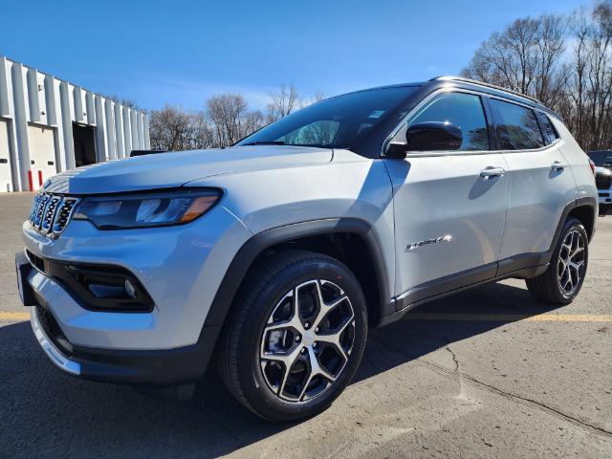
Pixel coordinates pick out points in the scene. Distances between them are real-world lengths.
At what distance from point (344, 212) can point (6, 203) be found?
16786 mm

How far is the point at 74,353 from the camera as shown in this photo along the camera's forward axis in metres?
1.91

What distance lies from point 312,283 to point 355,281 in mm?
281

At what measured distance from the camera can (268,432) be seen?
219cm

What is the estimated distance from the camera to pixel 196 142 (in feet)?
193

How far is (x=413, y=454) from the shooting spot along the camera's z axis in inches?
79.6

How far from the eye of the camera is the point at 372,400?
8.15 feet

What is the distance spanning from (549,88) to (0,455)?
168 feet

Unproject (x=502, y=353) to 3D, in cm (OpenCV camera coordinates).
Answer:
(134, 84, 312)

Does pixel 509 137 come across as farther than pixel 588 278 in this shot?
No

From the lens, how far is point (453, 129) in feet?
8.33

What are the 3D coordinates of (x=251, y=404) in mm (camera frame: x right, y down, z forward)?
(-243, 788, 2053)

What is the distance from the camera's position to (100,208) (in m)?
1.91

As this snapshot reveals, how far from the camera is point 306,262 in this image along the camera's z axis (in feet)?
7.06

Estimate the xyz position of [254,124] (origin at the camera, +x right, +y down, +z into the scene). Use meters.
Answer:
(-6.38, -13.06, 57.03)

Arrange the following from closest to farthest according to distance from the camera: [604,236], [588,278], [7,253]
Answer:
1. [588,278]
2. [7,253]
3. [604,236]

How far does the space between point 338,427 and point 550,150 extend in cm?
298

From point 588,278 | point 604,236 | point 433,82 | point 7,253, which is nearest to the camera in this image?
point 433,82

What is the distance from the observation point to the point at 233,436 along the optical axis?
2156 millimetres

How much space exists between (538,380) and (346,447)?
1.37 m

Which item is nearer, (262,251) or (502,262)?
(262,251)

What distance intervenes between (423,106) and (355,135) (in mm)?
519

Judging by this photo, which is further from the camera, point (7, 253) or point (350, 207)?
point (7, 253)
